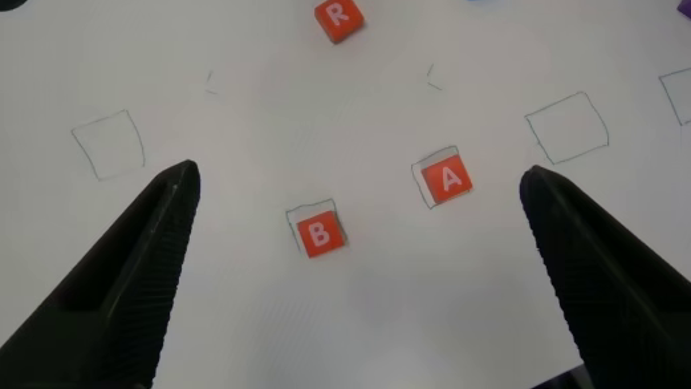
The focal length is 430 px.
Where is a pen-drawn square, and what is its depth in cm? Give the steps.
Position in the image: (568, 126)
Edges: (540, 142), (599, 115)
Span in pixels = √((599 - 540)² + (142 - 115)²) = 65 px
Actual span ≈ 5.7 cm
Depth = focal length · actual span / span in pixels = 430 · 5.7 / 65 = 37.7 cm
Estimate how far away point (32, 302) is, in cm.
34.3
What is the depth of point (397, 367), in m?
0.344
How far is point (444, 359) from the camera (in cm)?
34.6
